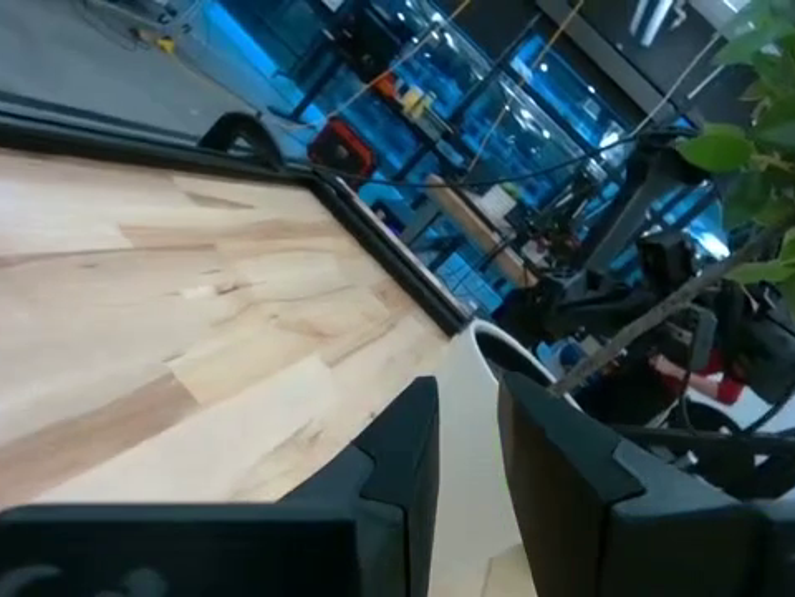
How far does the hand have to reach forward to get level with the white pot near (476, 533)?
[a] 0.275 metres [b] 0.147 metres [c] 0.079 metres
b
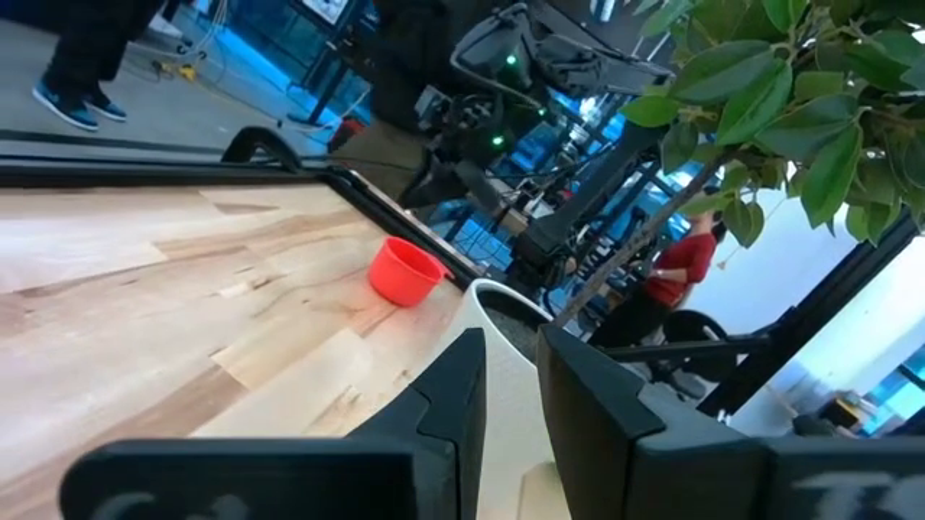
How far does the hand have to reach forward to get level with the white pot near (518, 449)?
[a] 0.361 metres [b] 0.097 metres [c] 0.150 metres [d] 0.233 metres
c
